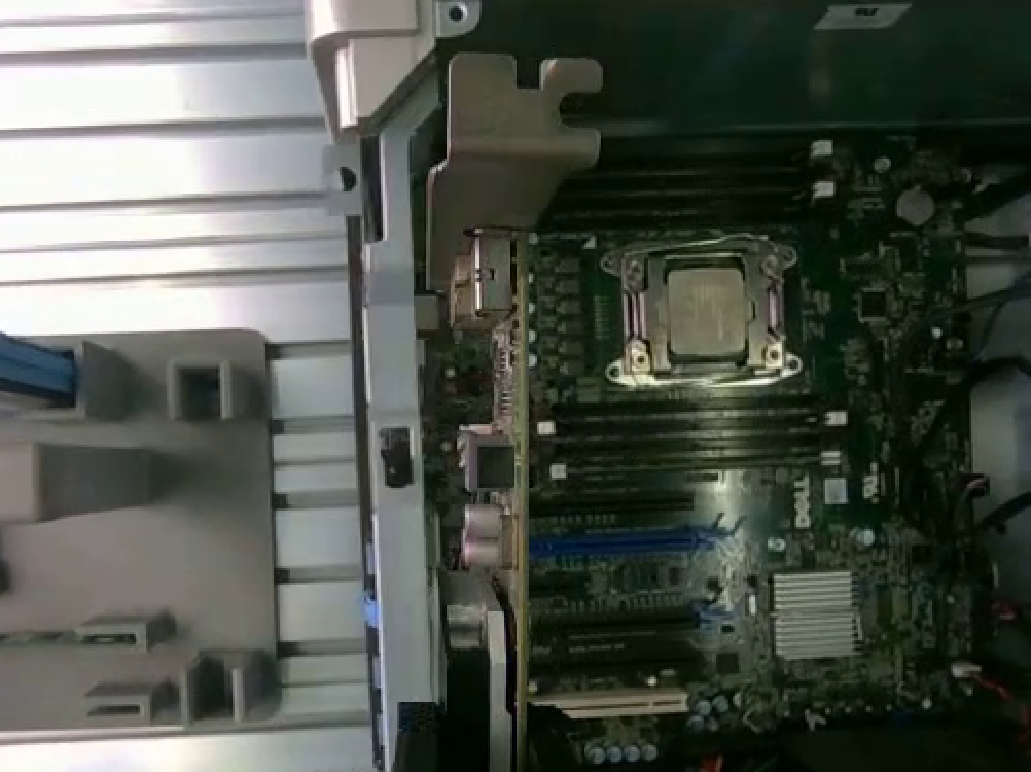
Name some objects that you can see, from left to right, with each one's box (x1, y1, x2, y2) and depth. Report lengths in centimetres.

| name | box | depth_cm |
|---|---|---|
| green computer motherboard | [428, 140, 973, 764] | 42.0 |
| blue and black component | [529, 525, 733, 562] | 41.9 |
| silver heat sink | [772, 570, 860, 661] | 41.7 |
| white square chip | [823, 478, 848, 506] | 42.1 |

